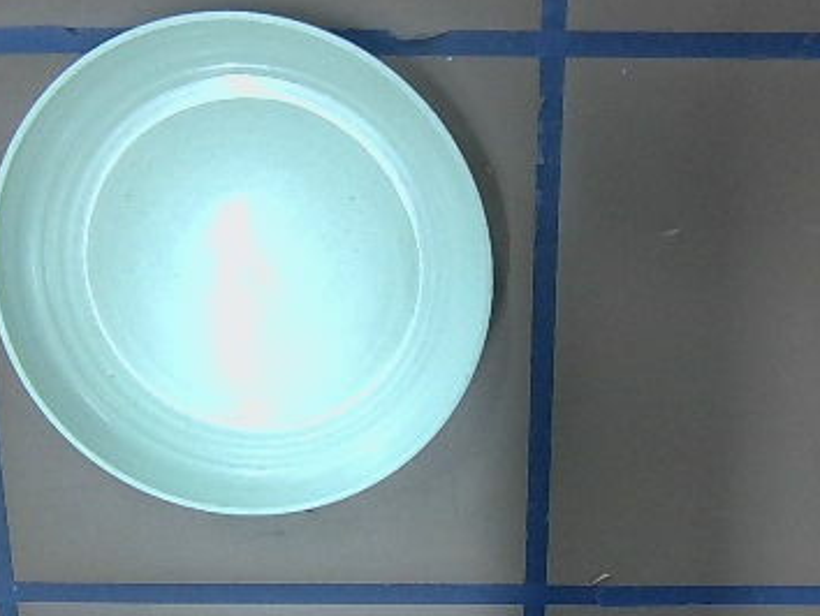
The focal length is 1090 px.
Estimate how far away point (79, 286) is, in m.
0.441
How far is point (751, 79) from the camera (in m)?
0.429
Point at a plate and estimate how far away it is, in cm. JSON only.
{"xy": [244, 258], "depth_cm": 44.2}
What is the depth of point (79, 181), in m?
0.428
